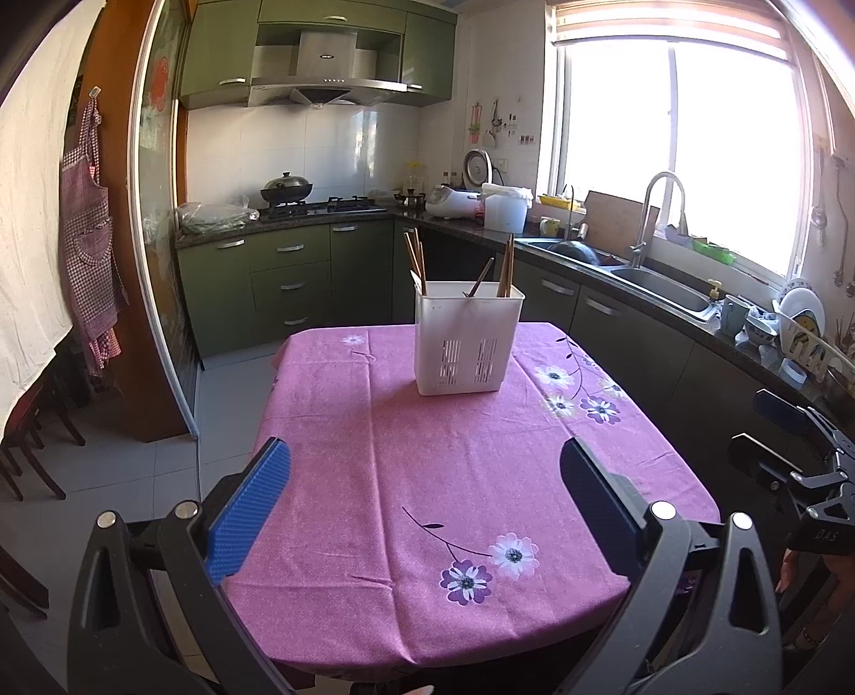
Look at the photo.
Vertical direction of the pink flowered cloth near (426,534) from the white utensil holder near (464,336) in the frame: down
toward the white utensil holder near (464,336), the camera-relative depth direction for the pink flowered cloth near (426,534): farther
